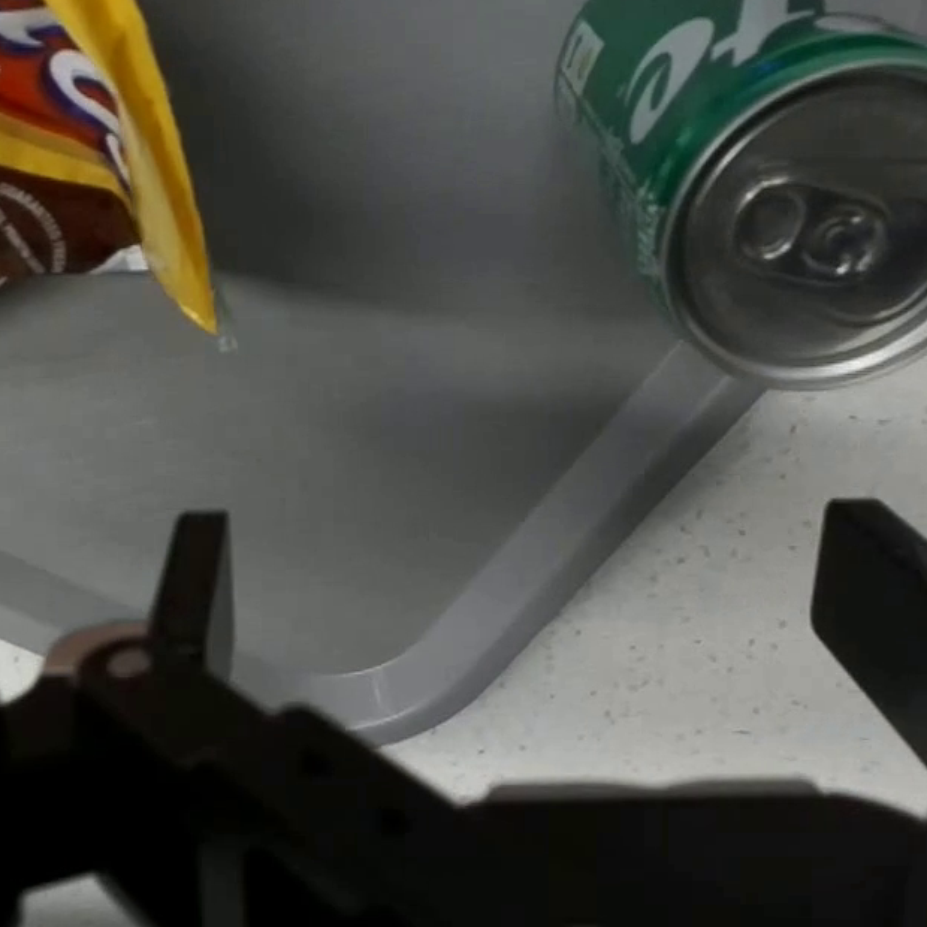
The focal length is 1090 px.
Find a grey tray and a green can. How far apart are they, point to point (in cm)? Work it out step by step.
Grey tray: at (452, 413), depth: about 30.8 cm
Green can: at (811, 159), depth: about 16.3 cm
Offset across the image: about 5.1 cm
Depth offset = 30.8 - 16.3 = 14.5 cm
Distance = sqrt(offset across the image^2 + depth offset^2) = sqrt(5.1^2 + 14.5^2) = 15.4 cm
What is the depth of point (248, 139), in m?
0.27
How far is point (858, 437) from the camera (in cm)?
31.5
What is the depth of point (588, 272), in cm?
28.5
